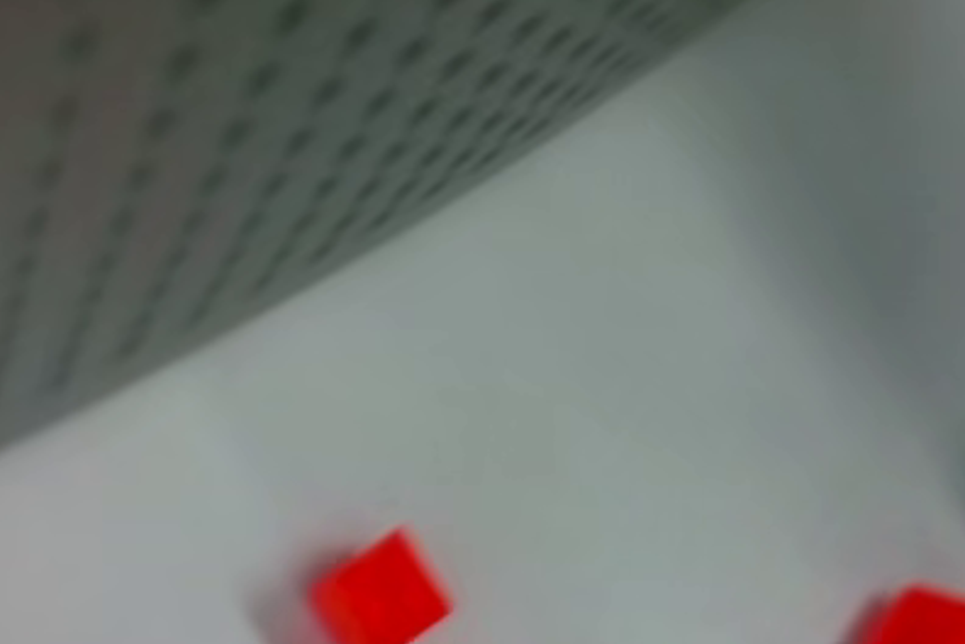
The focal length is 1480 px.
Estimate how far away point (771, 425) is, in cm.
27.6
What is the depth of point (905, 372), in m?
0.289
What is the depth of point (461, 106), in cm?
18.8
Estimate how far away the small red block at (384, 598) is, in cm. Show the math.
True size ≈ 1.9 cm
Edge pixels: (329, 633), (428, 571)
Size in pixels = √((428 - 329)² + (633 - 571)²) = 117 px
Distance = focal length · true size / size in pixels = 1480 · 1.9 / 117 = 24.0 cm
